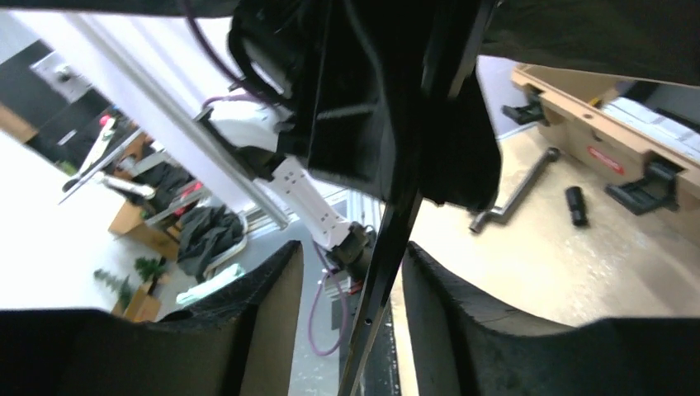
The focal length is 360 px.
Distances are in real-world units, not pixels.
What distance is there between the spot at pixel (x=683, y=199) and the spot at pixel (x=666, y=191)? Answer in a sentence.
As the crow flies, the spot at pixel (x=683, y=199) to the spot at pixel (x=666, y=191) is 0.7 in.
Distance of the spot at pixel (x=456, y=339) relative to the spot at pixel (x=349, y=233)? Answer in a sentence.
The spot at pixel (x=456, y=339) lies at a distance from the spot at pixel (x=349, y=233) of about 23.3 in.
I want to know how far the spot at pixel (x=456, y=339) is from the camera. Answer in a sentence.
The range from the camera to the spot at pixel (x=456, y=339) is 2.8 in.
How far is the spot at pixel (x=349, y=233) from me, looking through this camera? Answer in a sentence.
By my estimate, the spot at pixel (x=349, y=233) is 26.0 in from the camera.
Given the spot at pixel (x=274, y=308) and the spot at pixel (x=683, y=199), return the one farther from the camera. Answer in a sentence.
Between the spot at pixel (x=274, y=308) and the spot at pixel (x=683, y=199), the greater distance from the camera belongs to the spot at pixel (x=683, y=199).
